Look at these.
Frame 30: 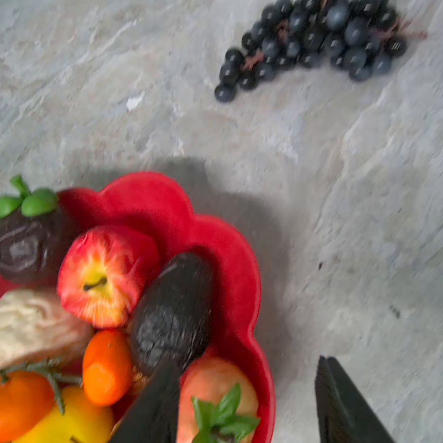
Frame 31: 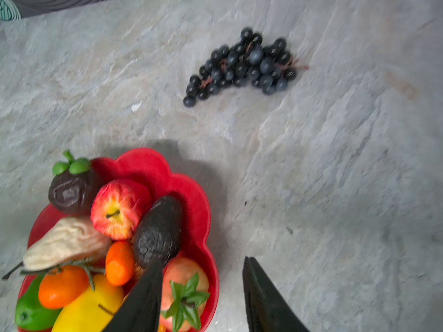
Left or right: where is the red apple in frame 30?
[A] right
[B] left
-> B
